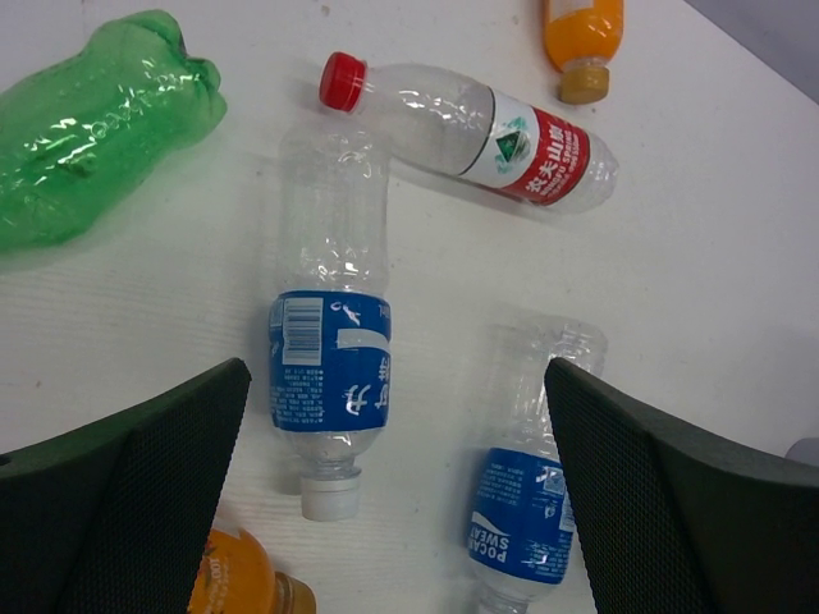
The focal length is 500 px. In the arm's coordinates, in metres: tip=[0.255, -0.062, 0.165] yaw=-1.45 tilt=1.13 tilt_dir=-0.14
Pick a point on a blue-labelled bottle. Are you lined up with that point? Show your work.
Blue-labelled bottle: at (330, 310)
Spot straight below the gripper: (291, 404)
Gap right in the picture ≈ 0.014 m
Gap up in the picture ≈ 0.046 m
Picture right, in the arm's axes = (cos(yaw), sin(yaw)) = (cos(-1.45), sin(-1.45)) = (0.121, -0.993)
Picture up, in the arm's axes = (-sin(yaw), cos(yaw)) = (0.993, 0.121)
Move = gap right · picture right + gap up · picture up = 0.014 · (0.121, -0.993) + 0.046 · (0.993, 0.121) = (0.047, -0.008) m
Target = tip + move = (0.255, -0.062) + (0.047, -0.008) = (0.302, -0.070) m
Distance to move = √(0.047² + (-0.008)²) = 0.048 m
Lined up (within 0.02 m)? 0.048 ≥ 0.02, so no
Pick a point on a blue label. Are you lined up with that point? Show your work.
Blue label: at (328, 335)
Spot straight below the gripper: (291, 404)
Gap right in the picture ≈ 0.013 m
Gap up in the picture ≈ 0.033 m
Picture right, in the arm's axes = (cos(yaw), sin(yaw)) = (cos(-1.45), sin(-1.45)) = (0.121, -0.993)
Picture up, in the arm's axes = (-sin(yaw), cos(yaw)) = (0.993, 0.121)
Move = gap right · picture right + gap up · picture up = 0.013 · (0.121, -0.993) + 0.033 · (0.993, 0.121) = (0.034, -0.009) m
Target = tip + move = (0.255, -0.062) + (0.034, -0.009) = (0.289, -0.071) m
Distance to move = √(0.034² + (-0.009)²) = 0.035 m
Lined up (within 0.02 m)? 0.035 ≥ 0.02, so no
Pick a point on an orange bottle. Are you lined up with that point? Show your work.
Orange bottle: at (584, 28)
Spot straight below the gripper: (291, 404)
Gap right in the picture ≈ 0.221 m
Gap up in the picture ≈ 0.305 m
Picture right, in the arm's axes = (cos(yaw), sin(yaw)) = (cos(-1.45), sin(-1.45)) = (0.121, -0.993)
Picture up, in the arm's axes = (-sin(yaw), cos(yaw)) = (0.993, 0.121)
Move = gap right · picture right + gap up · picture up = 0.221 · (0.121, -0.993) + 0.305 · (0.993, 0.121) = (0.330, -0.183) m
Target = tip + move = (0.255, -0.062) + (0.330, -0.183) = (0.585, -0.245) m
Distance to move = √(0.330² + (-0.183)²) = 0.377 m
Lined up (within 0.02 m)? 0.377 ≥ 0.02, so no
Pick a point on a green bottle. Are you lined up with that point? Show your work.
Green bottle: at (90, 122)
Spot straight below the gripper: (291, 404)
Gap right in the picture ≈ -0.096 m
Gap up in the picture ≈ 0.118 m
Picture right, in the arm's axes = (cos(yaw), sin(yaw)) = (cos(-1.45), sin(-1.45)) = (0.121, -0.993)
Picture up, in the arm's axes = (-sin(yaw), cos(yaw)) = (0.993, 0.121)
Move = gap right · picture right + gap up · picture up = -0.096 · (0.121, -0.993) + 0.118 · (0.993, 0.121) = (0.106, 0.110) m
Target = tip + move = (0.255, -0.062) + (0.106, 0.110) = (0.361, 0.048) m
Distance to move = √(0.106² + 0.110²) = 0.153 m
Lined up (within 0.02 m)? 0.153 ≥ 0.02, so no
